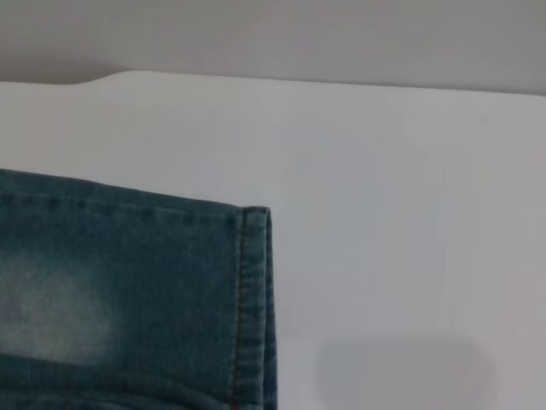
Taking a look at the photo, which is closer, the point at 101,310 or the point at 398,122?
the point at 101,310

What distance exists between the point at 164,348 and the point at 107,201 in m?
0.116

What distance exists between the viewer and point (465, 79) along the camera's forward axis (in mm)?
458

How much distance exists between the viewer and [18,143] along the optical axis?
38.0cm

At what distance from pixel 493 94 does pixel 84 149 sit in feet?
1.165

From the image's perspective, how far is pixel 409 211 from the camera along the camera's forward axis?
380 mm

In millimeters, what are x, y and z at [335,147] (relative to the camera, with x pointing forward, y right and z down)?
(413, 45, -47)

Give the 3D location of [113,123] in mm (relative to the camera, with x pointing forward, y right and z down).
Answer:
(403, -129, -64)

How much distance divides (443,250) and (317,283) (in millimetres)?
95

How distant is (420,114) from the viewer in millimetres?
448

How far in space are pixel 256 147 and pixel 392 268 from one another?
141 mm

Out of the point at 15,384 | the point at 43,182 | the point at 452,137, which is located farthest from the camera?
the point at 452,137

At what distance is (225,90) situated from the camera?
44.1cm

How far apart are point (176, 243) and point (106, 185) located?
70mm

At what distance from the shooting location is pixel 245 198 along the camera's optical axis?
37.0 cm

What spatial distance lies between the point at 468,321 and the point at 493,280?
0.040 m

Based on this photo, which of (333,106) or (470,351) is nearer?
(470,351)

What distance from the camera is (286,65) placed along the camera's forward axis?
1.447 feet

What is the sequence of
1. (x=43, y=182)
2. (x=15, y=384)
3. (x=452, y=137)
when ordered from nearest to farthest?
(x=15, y=384) → (x=43, y=182) → (x=452, y=137)

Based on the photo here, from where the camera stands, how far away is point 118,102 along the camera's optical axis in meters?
0.418

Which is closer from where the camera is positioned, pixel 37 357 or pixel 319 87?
pixel 37 357

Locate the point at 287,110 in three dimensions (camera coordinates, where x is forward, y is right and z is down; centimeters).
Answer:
(43.4, 0.7, -8.0)

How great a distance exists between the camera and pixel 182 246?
1.109 feet
